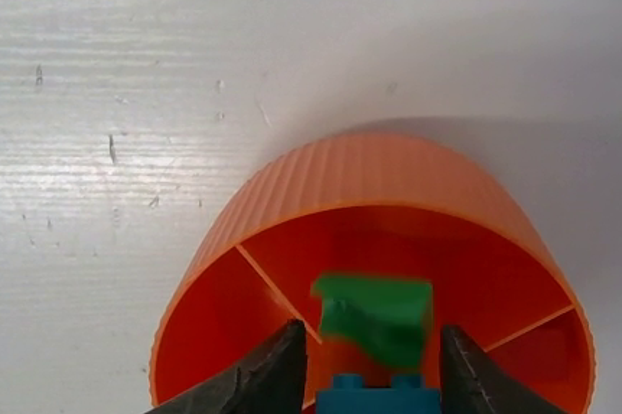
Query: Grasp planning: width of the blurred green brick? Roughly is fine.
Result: 3 cm.
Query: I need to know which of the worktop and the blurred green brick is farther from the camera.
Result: The worktop.
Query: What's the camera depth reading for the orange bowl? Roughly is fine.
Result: 17 cm.
